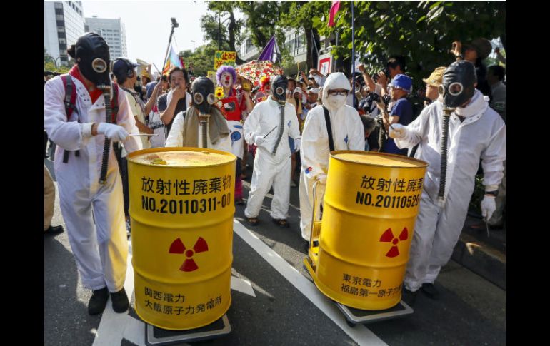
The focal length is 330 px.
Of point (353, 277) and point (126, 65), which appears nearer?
point (353, 277)

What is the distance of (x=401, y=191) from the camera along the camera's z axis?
2.39m

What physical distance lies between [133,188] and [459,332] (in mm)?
2661

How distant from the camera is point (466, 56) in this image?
4281 mm

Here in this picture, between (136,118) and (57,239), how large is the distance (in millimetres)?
1728

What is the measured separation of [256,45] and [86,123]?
25.1m

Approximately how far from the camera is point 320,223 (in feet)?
11.1

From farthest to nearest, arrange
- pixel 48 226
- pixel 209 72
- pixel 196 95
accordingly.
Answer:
pixel 209 72
pixel 48 226
pixel 196 95

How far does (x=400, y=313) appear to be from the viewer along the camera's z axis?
2.52 metres

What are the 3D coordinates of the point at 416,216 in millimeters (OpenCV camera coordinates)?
(1088, 336, 2564)

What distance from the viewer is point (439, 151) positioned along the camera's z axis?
9.40 feet

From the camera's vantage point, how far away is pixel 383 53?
5.30 meters

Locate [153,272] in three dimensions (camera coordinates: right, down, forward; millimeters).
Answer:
(-802, 659, 2189)

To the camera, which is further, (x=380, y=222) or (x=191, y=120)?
(x=191, y=120)

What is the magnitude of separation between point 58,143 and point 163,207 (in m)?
0.86

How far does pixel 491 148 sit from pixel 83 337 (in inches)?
137

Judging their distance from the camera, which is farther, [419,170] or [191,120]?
[191,120]

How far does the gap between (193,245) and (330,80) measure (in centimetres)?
218

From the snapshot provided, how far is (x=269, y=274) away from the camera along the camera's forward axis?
3.29 metres

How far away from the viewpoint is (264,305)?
9.15 feet

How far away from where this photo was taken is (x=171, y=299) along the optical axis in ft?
7.20

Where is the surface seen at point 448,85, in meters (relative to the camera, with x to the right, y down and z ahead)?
(1.39, -0.70, 2.66)

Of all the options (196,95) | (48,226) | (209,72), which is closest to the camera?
(196,95)
